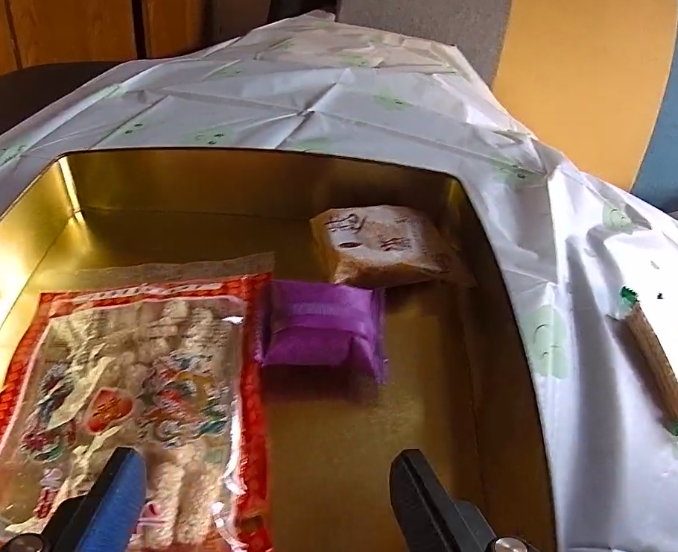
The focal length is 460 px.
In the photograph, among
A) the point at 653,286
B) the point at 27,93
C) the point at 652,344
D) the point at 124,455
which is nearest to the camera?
the point at 124,455

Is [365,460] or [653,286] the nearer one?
[365,460]

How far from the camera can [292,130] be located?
41.8 centimetres

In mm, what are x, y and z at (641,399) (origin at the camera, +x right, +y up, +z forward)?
(196, -69, 237)

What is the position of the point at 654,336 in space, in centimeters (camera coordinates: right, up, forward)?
(21.7, -3.2, 25.6)

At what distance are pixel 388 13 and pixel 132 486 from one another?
1043 millimetres

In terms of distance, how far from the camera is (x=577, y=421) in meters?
0.226

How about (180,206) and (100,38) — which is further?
(100,38)

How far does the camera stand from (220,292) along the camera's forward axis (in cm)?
23.7

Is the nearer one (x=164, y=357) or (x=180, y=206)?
(x=164, y=357)

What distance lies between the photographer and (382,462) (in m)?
0.192

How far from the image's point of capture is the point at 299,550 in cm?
15.7

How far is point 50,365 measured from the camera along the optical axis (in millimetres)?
196

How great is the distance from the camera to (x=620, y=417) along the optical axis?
0.224 meters

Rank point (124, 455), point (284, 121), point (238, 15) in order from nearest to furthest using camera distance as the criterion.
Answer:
point (124, 455) → point (284, 121) → point (238, 15)

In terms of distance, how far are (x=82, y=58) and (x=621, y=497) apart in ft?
3.805

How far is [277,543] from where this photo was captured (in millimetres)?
158

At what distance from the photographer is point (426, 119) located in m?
0.476

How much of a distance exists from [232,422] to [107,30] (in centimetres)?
109.3

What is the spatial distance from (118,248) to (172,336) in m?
0.103

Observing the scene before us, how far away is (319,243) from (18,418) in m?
0.191

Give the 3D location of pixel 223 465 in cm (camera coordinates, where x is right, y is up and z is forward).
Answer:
(-4.4, -7.3, 16.3)

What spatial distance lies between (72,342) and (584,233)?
389 mm
